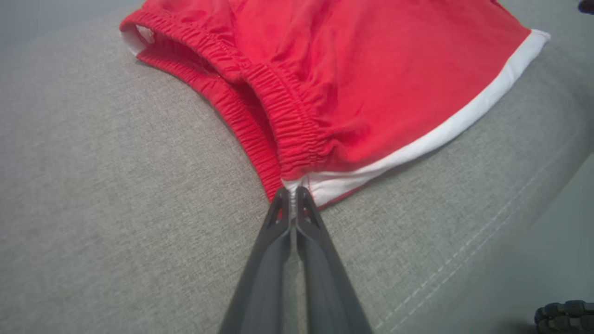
Need depth of pixel column 543, row 63 from the camera. (in centimeters) No need to be exact. Digits only.
19
between pixel column 548, row 82 and pixel column 485, row 146 which is further from camera
pixel column 548, row 82
distance from camera to pixel column 203, row 68? (in centimeters) No need to be exact. Digits only.
15
Which is the more faraway one, pixel column 400, row 254 or pixel column 99, row 116?
pixel column 99, row 116
Tell me how far into the scene pixel column 377, row 233 sits, measured from the camera. (in centimeters) No need to be exact. Digits only.
11
how far is pixel column 485, row 146 from pixel column 548, row 82 in real life
(in centimeters) No need to be exact. Digits only.
12
